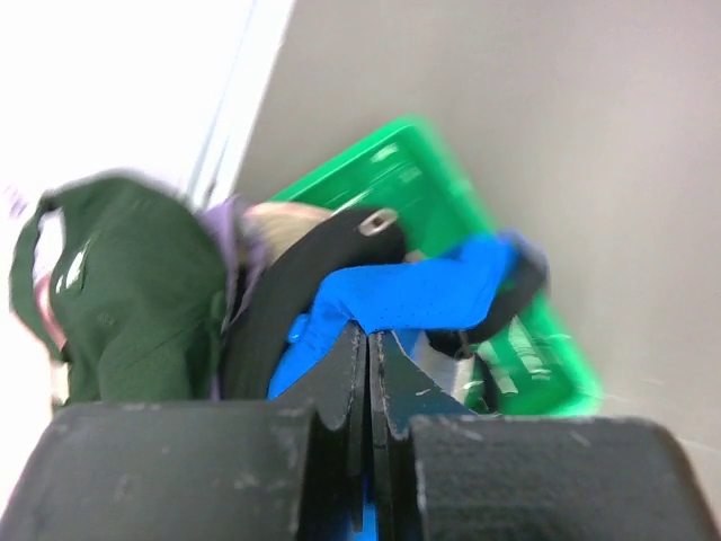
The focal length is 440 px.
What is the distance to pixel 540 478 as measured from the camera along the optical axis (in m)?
0.030

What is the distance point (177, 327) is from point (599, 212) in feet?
1.088

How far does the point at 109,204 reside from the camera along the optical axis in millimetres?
235

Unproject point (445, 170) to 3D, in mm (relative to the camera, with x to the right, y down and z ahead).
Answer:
(58, -74, 323)

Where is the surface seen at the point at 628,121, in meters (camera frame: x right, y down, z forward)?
(0.221, -0.127, 0.368)

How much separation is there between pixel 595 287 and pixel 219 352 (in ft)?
0.966

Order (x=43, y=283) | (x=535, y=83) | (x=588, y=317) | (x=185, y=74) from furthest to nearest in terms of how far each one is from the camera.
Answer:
1. (x=185, y=74)
2. (x=535, y=83)
3. (x=588, y=317)
4. (x=43, y=283)

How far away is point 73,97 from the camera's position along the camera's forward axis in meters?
0.333

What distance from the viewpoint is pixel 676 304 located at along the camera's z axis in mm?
344

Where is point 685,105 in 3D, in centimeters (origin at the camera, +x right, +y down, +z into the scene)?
(26.6, -13.8, 36.2)

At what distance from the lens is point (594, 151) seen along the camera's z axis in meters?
0.369

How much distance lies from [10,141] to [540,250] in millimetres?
400

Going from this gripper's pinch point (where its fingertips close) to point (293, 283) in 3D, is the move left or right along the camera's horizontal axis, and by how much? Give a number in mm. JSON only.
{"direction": "left", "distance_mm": 34}

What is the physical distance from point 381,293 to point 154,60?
1.197ft

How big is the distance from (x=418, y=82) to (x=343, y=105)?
0.072 metres

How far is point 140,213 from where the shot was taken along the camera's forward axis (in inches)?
8.76

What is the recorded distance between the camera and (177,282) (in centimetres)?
20.3

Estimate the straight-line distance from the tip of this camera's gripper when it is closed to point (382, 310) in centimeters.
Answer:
1.0

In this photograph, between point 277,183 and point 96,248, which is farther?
point 277,183

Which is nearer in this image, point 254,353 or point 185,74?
point 254,353

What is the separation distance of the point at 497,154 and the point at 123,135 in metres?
0.329

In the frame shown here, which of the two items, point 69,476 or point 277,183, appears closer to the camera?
point 69,476

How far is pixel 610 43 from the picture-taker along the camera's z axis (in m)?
0.378

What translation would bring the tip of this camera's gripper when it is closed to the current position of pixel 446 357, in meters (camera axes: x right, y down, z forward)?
(0.038, 0.023, 0.063)

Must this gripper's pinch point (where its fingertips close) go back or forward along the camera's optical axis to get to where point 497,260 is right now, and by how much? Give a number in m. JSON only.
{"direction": "forward", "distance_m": 0.042}

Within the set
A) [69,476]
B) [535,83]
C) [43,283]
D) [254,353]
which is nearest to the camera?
[69,476]

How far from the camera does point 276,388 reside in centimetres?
18.4
